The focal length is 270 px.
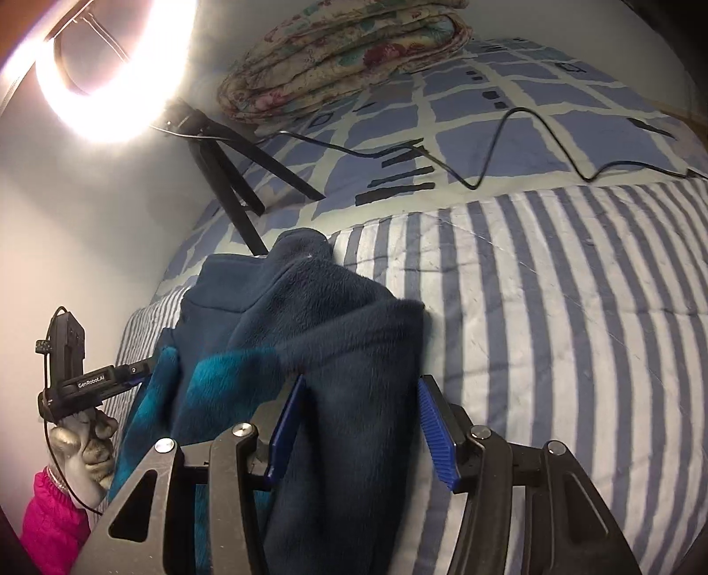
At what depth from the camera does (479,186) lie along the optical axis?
0.180 m

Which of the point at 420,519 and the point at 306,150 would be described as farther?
the point at 306,150

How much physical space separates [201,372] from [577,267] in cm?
19.8

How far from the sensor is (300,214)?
290mm

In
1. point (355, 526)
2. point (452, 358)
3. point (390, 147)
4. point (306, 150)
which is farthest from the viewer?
point (306, 150)

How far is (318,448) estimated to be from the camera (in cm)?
9.6

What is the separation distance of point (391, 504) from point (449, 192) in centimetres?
20.9

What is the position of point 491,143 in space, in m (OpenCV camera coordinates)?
(0.131, -0.155, 0.205)

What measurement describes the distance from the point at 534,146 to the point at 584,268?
14.6cm

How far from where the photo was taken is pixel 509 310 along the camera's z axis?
4.87 inches

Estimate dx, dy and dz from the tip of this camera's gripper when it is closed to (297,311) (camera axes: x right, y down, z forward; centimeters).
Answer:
(-3.0, -3.3, 0.3)

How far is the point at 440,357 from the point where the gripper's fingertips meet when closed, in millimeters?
43

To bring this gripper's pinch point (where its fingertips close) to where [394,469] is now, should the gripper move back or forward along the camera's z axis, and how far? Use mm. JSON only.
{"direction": "back", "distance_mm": 36}

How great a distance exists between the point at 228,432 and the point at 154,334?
1.272 ft

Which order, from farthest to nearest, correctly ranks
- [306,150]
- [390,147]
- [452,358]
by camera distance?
[306,150], [390,147], [452,358]

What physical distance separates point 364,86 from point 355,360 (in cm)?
72.9

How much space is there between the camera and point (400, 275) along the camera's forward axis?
6.35 inches

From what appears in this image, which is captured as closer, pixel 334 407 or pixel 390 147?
pixel 334 407

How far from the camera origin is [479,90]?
11.27 inches

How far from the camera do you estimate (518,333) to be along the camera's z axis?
0.380 feet

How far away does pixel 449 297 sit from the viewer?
144mm

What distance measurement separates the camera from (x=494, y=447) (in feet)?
0.212

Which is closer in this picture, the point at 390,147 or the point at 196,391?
the point at 196,391

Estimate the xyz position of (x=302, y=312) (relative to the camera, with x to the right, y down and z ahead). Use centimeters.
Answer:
(-2.6, 0.4, 13.1)

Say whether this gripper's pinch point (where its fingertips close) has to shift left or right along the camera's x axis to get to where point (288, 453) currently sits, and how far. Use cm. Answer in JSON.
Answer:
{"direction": "left", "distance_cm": 2.3}

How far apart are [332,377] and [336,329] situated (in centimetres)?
2.1

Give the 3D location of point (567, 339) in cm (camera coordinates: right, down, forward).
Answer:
(10.2, 1.7, 10.1)
